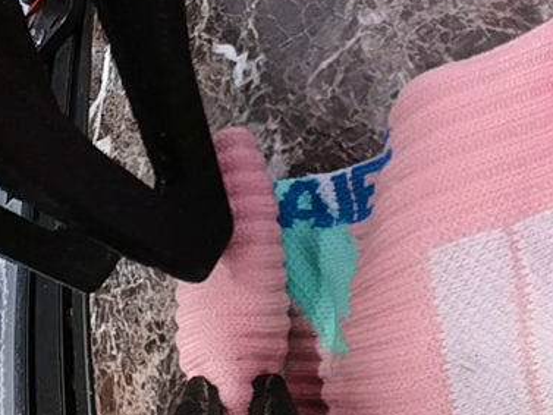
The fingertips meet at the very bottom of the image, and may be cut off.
Reaching the sock at (505, 302) means the fingers travel 3.9 cm to the right, 3.9 cm up and 1.4 cm back.
